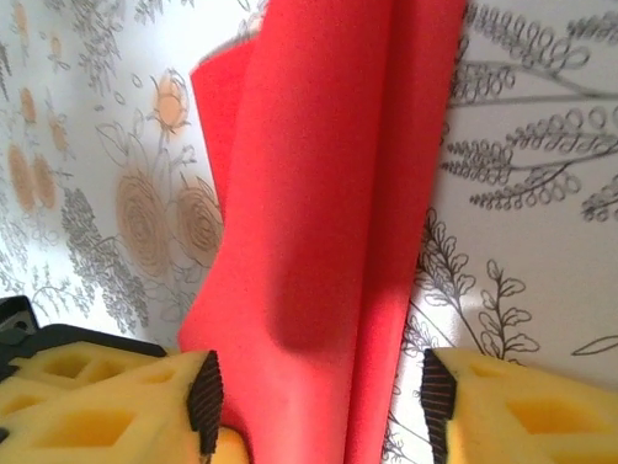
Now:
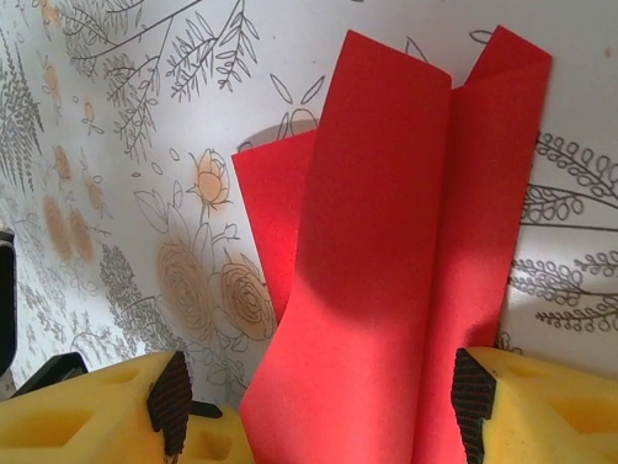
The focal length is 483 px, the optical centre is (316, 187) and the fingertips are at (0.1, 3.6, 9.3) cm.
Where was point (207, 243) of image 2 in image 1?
[165, 170]
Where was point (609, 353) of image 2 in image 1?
[536, 229]
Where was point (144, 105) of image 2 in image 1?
[109, 32]
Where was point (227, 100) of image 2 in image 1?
[188, 15]
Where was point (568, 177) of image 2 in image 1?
[501, 50]
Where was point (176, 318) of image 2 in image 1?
[133, 256]
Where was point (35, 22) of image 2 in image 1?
out of view
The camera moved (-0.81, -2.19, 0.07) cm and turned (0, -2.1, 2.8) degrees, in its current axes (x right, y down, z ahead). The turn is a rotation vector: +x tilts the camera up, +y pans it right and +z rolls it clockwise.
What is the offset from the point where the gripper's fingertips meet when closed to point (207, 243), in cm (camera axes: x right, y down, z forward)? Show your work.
Same point in image 1: (165, 170)
Lens distortion: small
Corrected for the turn = (165, 170) rotated by (0, 2.1, -2.8) degrees = (184, 177)
Shift in y = 177 - 243 = -66 px
Pixels from centre = 177 - 187 = -10 px
Depth = (focal length * move down - pixels from centre * move ahead) / shift = (483 * (-2.19) - (-10) * 0.07) / (-66) = (-1057.77 - (-0.7)) / (-66) = -1057.07 / (-66) = 16.0 cm
Right of the camera = (x - centre x) * depth / focal length = (207 - 316) * 16.0 / 483 = -3.6 cm
Down from the camera = (y - centre y) * depth / focal length = (243 - 187) * 16.0 / 483 = 1.9 cm
From the fingertips = (right, down, depth) - fingertips = (-3.6, 1.9, 16.0) - (0.1, 3.6, 9.3) = (-3.7, -1.7, 6.7) cm
Would closing now pinch that exact spot? no
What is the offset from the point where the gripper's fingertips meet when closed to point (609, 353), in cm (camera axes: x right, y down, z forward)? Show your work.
Same point in image 1: (536, 229)
Lens distortion: small
Corrected for the turn = (536, 229) rotated by (0, 2.1, -2.8) degrees = (560, 218)
Shift in y = 218 - 353 = -135 px
Pixels from centre = 218 - 187 = 31 px
Depth = (focal length * move down - pixels from centre * move ahead) / shift = (483 * (-2.19) - 31 * 0.07) / (-135) = (-1057.77 - 2.17) / (-135) = -1059.94 / (-135) = 7.9 cm
Right of the camera = (x - centre x) * depth / focal length = (609 - 316) * 7.9 / 483 = 4.8 cm
Down from the camera = (y - centre y) * depth / focal length = (353 - 187) * 7.9 / 483 = 2.7 cm
From the fingertips = (right, down, depth) - fingertips = (4.8, 2.7, 7.9) - (0.1, 3.6, 9.3) = (4.7, -0.9, -1.4) cm
Would closing now pinch that exact spot? maybe
